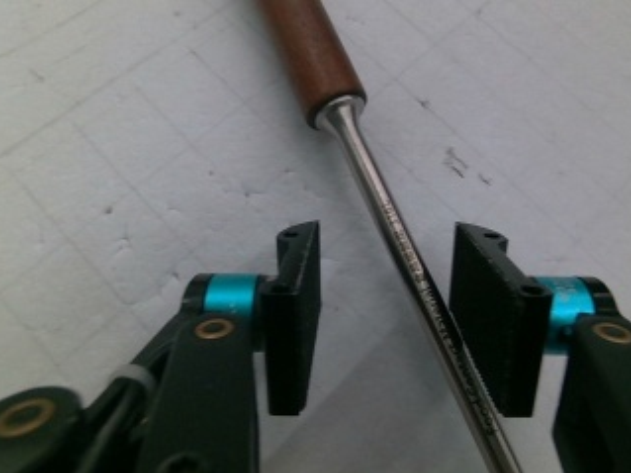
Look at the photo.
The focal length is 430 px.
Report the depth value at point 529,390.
Approx. 6.9 cm
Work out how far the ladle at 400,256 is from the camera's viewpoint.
Approx. 10.0 cm
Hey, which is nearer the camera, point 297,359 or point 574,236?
Point 297,359
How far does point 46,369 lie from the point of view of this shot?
Approx. 10.4 cm
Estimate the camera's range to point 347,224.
Approx. 11.6 cm
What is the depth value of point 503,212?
Approx. 11.8 cm
